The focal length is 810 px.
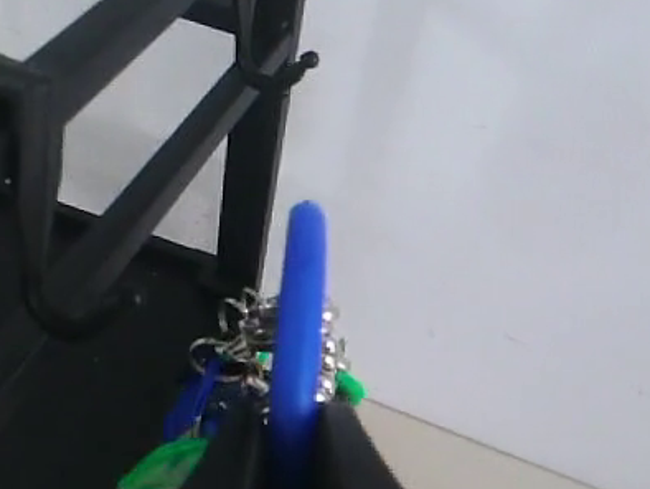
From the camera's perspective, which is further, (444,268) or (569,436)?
(569,436)

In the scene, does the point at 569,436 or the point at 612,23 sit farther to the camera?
the point at 569,436

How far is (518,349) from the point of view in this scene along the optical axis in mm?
501

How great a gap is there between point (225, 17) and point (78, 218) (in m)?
0.212

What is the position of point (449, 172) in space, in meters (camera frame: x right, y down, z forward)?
(0.066, -0.038, 0.435)

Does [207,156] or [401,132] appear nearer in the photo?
[207,156]

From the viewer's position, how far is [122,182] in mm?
534

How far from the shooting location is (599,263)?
1.442ft

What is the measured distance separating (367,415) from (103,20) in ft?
1.462

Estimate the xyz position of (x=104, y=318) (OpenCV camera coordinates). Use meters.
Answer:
(-0.045, 0.015, 0.164)

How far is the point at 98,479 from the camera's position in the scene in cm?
31.6

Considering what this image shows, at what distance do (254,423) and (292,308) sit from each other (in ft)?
0.054

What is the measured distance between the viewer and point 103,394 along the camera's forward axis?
346 millimetres

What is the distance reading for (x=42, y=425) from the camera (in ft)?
1.089

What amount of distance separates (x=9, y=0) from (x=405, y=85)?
23.6 cm

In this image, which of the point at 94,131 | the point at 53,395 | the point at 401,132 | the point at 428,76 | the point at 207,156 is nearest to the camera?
the point at 207,156

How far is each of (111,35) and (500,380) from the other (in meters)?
0.412

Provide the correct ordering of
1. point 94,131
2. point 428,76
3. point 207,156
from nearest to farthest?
1. point 207,156
2. point 428,76
3. point 94,131

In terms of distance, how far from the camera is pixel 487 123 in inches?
16.10

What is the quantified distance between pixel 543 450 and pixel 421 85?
0.279 m

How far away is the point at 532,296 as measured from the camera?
471mm

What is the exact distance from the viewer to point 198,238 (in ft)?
1.766

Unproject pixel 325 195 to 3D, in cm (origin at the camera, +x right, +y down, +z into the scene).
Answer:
(0.0, -2.9, 47.5)
